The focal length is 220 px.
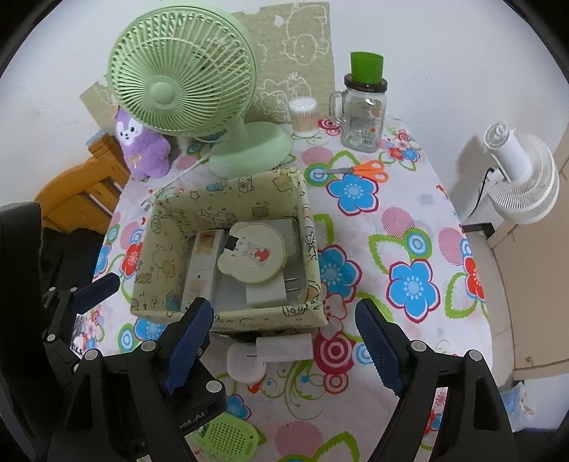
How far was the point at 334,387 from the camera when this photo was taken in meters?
0.205

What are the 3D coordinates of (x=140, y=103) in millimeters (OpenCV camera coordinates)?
(-182, -179, 192)

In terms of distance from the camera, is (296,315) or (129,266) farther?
(129,266)

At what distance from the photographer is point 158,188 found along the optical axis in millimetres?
417

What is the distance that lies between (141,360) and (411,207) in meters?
0.362

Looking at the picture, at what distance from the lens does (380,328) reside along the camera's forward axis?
0.084 meters

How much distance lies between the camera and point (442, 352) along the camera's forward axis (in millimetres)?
194

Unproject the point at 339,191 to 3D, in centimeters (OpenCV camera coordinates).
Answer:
(8.9, -8.3, 33.1)

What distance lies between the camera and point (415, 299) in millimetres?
235

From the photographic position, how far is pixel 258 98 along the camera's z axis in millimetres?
399

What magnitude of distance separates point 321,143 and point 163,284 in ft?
1.199

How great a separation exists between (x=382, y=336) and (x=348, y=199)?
271 millimetres

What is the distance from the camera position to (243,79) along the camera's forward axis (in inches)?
7.77

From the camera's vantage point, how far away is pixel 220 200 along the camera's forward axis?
0.257m

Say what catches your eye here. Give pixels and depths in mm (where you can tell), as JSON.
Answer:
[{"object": "flowered tablecloth", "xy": [409, 220], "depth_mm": 288}, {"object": "glass jar", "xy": [363, 117]}, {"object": "round cream bear-eared disc", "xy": [254, 258], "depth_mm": 246}, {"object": "fabric bin", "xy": [228, 320], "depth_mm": 168}, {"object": "long white box", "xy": [199, 270], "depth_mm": 270}, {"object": "white plug adapter", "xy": [270, 291], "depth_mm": 237}]

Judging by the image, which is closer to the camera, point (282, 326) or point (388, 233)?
point (282, 326)

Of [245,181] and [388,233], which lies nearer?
[245,181]

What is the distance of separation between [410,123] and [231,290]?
0.568 metres
